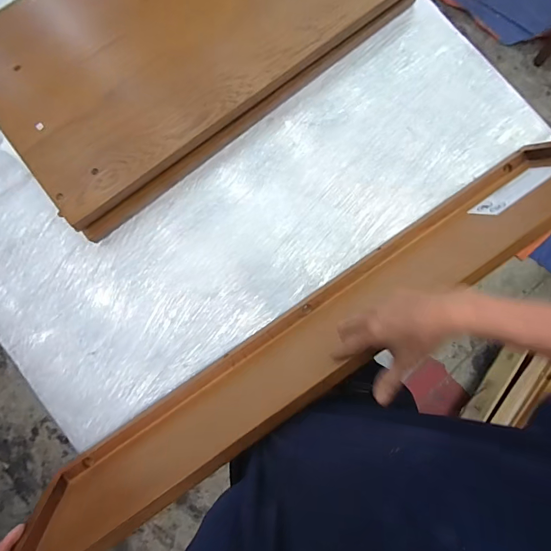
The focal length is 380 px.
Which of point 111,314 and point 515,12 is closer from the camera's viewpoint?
point 111,314

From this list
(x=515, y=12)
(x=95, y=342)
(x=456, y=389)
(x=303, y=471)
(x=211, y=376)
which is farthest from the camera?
(x=515, y=12)

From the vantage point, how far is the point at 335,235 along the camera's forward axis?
2.166 feet

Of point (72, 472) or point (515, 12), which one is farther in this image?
point (515, 12)

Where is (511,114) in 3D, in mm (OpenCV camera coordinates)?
(438, -298, 676)

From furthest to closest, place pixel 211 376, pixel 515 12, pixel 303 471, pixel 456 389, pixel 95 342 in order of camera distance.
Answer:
pixel 515 12 → pixel 456 389 → pixel 95 342 → pixel 211 376 → pixel 303 471

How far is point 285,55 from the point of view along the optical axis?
2.143ft

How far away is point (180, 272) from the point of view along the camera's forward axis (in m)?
0.678

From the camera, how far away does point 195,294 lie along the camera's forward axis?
0.667 metres

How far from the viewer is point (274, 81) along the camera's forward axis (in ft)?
2.127

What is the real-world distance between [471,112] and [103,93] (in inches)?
25.50

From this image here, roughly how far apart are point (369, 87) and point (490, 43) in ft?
4.292

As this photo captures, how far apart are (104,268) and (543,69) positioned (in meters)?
1.826

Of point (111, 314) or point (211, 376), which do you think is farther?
point (111, 314)

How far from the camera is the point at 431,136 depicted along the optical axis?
676mm

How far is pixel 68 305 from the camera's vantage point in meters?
0.692

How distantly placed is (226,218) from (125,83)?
27.9cm

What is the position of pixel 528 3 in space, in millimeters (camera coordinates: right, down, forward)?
(1004, -1074, 1450)

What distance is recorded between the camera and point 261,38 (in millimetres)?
677

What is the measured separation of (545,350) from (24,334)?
775 millimetres

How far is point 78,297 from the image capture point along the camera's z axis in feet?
2.270

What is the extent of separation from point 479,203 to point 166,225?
53.0 centimetres

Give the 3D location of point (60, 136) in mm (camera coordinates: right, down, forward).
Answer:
(-349, -228, 660)
